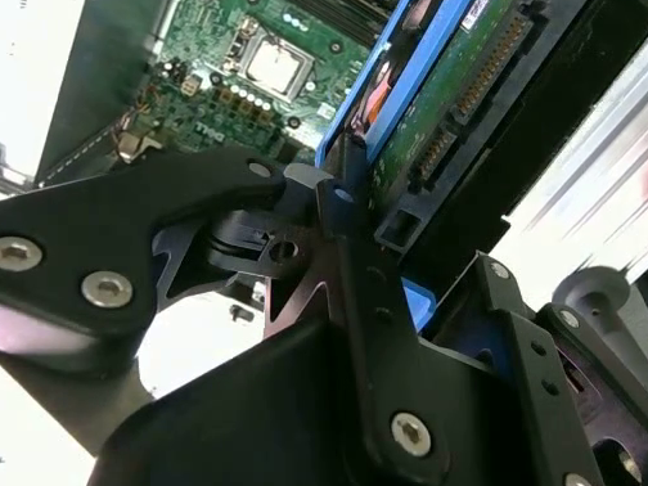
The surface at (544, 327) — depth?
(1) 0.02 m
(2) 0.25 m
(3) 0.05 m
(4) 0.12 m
4
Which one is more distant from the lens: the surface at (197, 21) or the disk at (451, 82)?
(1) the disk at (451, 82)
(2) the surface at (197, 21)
2
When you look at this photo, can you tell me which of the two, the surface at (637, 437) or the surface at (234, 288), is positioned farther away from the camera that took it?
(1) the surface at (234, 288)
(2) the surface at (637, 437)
1
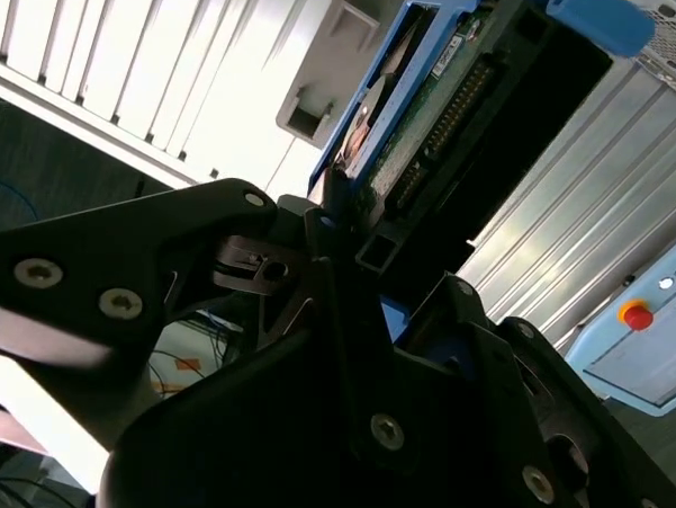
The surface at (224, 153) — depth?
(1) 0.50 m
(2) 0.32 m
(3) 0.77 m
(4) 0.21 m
1
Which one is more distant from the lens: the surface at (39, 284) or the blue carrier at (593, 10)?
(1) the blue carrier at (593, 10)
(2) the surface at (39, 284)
1
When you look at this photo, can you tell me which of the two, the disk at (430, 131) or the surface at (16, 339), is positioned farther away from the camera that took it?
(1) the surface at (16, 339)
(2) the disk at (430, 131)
2
